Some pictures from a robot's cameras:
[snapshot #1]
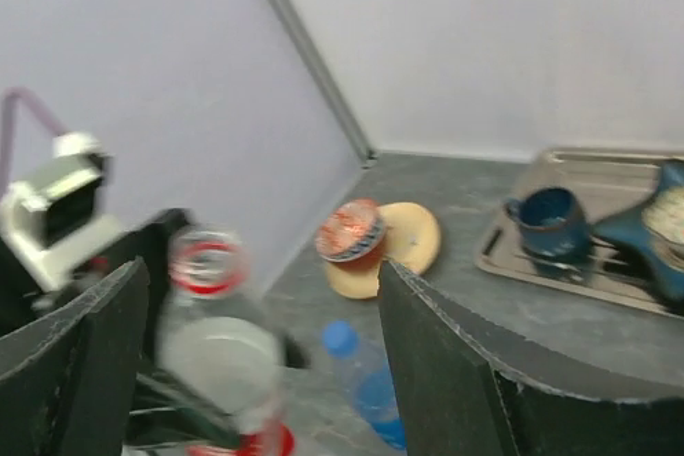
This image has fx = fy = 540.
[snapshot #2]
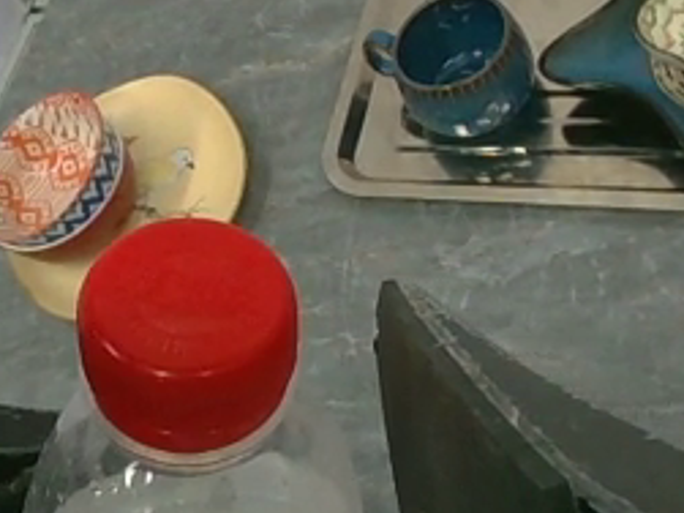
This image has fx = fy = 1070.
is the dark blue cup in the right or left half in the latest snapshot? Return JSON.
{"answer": "right"}
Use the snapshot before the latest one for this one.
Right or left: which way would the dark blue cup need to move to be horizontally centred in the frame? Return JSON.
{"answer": "left"}
